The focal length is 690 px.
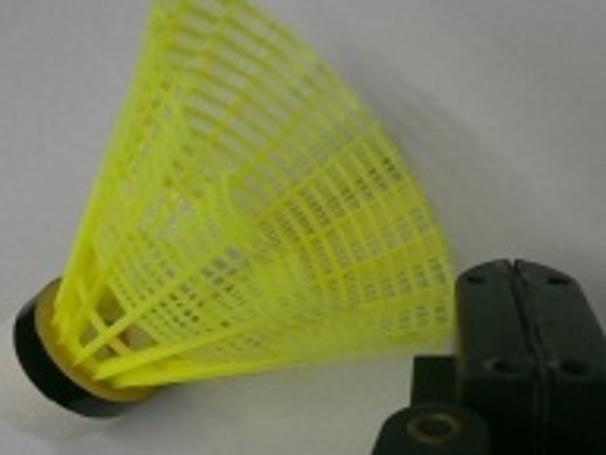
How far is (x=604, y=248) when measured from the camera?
11.5 cm

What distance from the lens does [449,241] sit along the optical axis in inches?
5.06

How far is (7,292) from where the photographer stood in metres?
0.167

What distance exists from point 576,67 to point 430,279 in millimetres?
52

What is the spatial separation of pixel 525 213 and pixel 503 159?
0.48 inches

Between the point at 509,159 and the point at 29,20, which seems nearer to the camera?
the point at 509,159

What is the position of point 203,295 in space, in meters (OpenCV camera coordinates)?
(-0.013, 0.009, 0.097)

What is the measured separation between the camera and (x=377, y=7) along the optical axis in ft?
0.512

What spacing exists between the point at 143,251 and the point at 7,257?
0.275 ft

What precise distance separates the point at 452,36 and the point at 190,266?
3.22 inches

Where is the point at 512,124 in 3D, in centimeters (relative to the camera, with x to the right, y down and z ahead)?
(4.1, -2.0, 13.2)

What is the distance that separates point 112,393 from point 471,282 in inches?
2.55

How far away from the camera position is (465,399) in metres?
0.073

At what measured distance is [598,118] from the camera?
0.125m

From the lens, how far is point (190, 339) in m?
0.102

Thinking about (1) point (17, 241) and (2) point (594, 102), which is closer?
(2) point (594, 102)

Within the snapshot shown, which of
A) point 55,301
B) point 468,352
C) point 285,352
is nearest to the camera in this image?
point 468,352

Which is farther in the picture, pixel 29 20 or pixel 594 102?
pixel 29 20

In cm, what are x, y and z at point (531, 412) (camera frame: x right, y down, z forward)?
(2.5, 2.0, 7.1)

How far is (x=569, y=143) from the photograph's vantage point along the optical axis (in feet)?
0.411

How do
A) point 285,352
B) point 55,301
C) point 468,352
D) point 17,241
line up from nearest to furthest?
point 468,352
point 285,352
point 55,301
point 17,241

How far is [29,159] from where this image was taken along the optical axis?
0.180 m

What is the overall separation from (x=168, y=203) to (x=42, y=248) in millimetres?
82
